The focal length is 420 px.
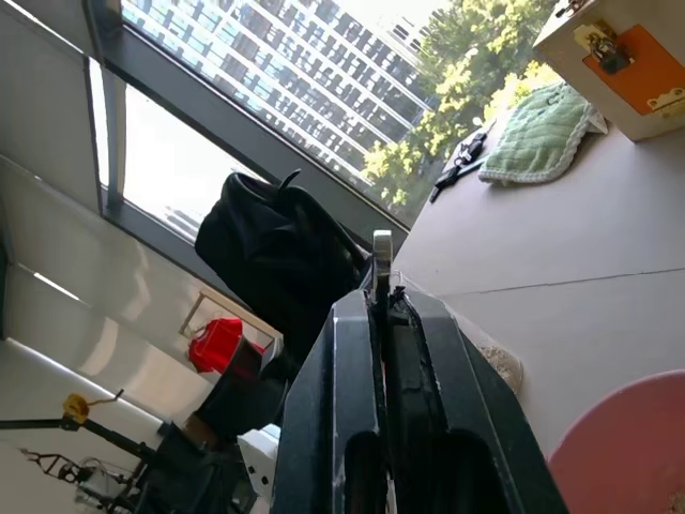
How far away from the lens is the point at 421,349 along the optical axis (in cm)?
7.3

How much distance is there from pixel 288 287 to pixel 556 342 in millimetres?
647

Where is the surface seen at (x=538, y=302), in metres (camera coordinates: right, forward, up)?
(0.170, 0.356, -0.036)

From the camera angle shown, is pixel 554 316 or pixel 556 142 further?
pixel 556 142

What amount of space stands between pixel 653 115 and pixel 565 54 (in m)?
0.086

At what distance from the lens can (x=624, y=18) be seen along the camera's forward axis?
28.4 cm

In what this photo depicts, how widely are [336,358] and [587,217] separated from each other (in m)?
0.375

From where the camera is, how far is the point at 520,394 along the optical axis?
31.2 cm

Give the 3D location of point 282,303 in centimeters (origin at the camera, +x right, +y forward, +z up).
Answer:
(-11.6, 91.3, -9.5)

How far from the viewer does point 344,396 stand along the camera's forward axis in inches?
2.47

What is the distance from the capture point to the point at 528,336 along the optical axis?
1.120ft

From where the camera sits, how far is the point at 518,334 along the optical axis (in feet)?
1.159

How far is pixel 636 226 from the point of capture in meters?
0.314

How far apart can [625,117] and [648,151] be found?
1.35 inches

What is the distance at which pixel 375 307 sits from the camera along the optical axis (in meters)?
0.084

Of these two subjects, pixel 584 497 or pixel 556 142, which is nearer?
pixel 584 497

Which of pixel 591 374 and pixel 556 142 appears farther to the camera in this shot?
pixel 556 142
